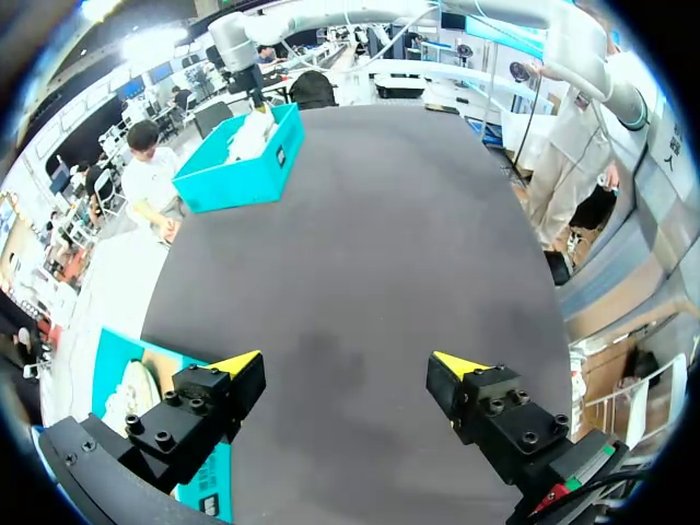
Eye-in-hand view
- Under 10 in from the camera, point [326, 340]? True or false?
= False.
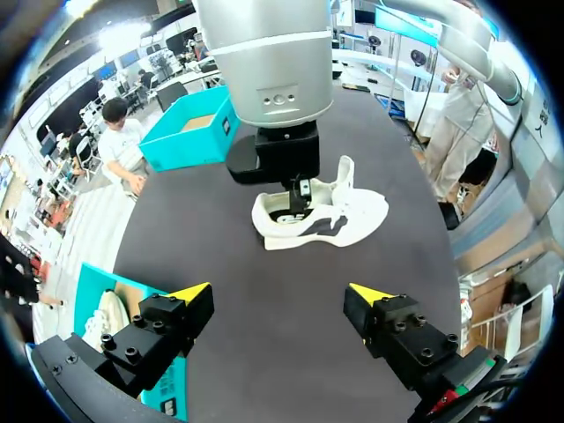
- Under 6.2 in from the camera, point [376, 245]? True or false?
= False.
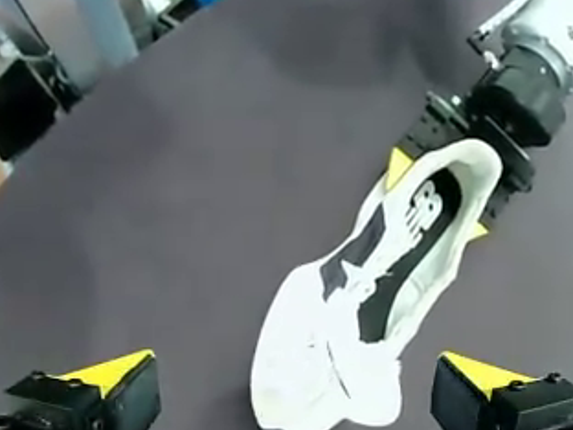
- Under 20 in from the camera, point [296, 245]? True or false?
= True.
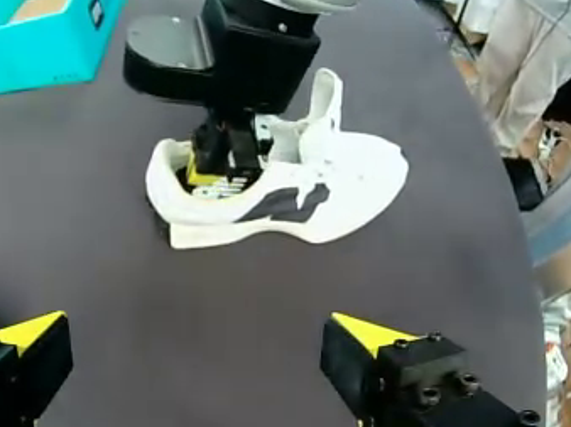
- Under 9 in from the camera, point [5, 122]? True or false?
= False.
